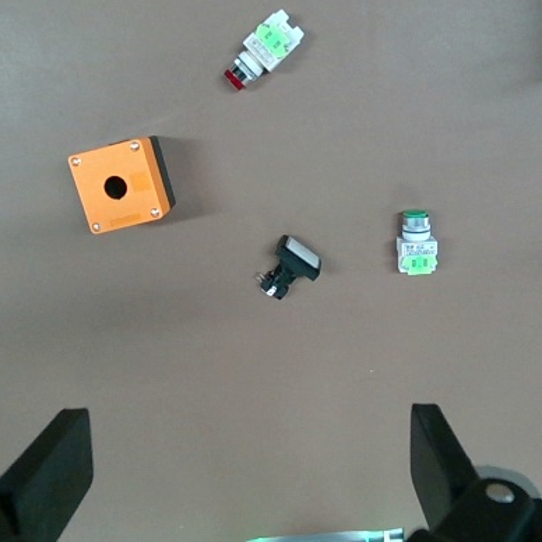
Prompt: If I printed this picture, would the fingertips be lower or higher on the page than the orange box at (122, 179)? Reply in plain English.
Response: In the picture, the fingertips appear lower than the orange box at (122, 179).

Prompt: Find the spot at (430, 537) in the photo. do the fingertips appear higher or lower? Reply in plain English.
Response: The fingertips are higher in the photo.

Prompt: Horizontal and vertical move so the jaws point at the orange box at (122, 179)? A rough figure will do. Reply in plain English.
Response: 148 millimetres left and 63 millimetres up, then it's aligned.

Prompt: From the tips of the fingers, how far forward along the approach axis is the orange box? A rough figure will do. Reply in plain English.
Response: Around 353 millimetres to go.

